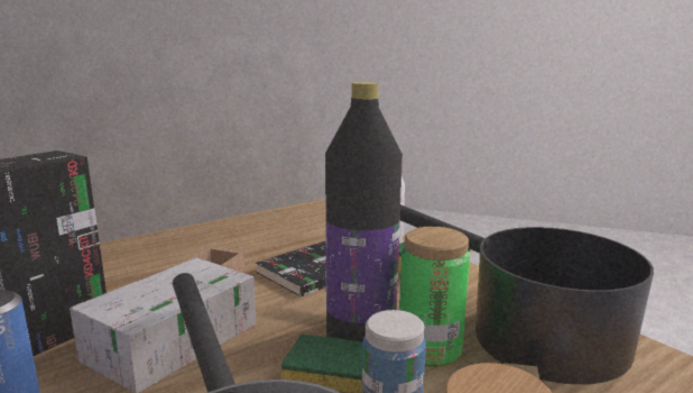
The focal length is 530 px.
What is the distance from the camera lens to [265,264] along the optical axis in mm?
846

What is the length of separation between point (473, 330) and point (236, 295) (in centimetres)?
30.5

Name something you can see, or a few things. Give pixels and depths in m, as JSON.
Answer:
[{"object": "bottle", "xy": [361, 217], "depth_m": 0.586}, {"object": "sponge", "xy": [325, 363], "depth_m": 0.572}, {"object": "box", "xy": [14, 236], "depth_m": 0.598}]

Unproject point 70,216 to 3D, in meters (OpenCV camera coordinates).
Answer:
(-0.319, 0.024, 0.645)

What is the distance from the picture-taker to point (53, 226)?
0.631m

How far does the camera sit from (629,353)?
22.69 inches

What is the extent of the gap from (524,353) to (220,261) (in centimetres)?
49.7

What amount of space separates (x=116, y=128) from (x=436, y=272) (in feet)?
2.148

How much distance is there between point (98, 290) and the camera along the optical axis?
2.262ft

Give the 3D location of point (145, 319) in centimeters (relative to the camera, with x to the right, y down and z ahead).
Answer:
(-21.1, 13.0, 57.9)

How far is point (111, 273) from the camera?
0.855 m

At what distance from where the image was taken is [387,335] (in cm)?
47.9

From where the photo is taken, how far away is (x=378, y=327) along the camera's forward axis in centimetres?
49.2

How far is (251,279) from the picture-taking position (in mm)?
680

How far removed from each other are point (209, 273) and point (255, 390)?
0.940 ft
